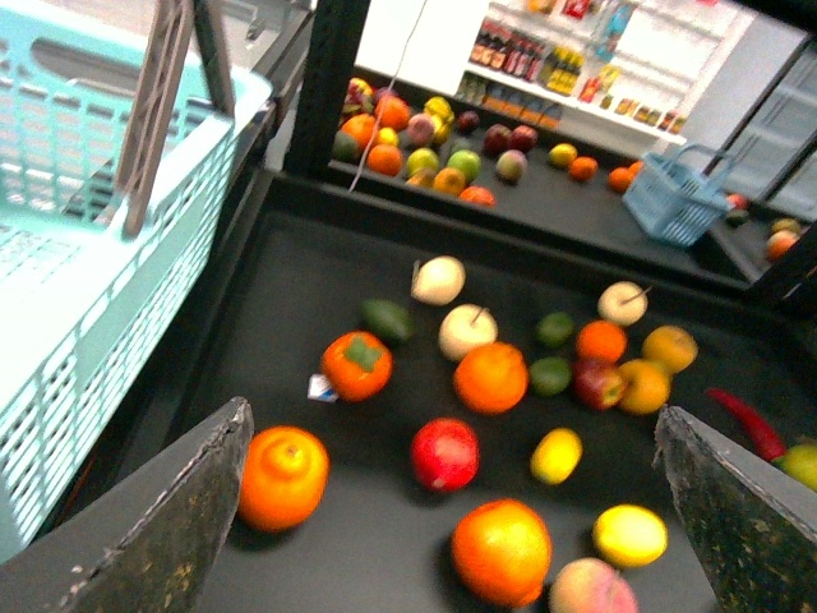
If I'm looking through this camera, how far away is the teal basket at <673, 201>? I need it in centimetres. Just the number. 138.0
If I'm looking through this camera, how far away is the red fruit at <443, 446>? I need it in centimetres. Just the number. 56.5
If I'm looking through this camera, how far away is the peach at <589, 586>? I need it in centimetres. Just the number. 50.2
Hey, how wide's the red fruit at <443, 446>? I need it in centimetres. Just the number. 7.5
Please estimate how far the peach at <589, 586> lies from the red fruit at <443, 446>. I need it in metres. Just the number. 0.198
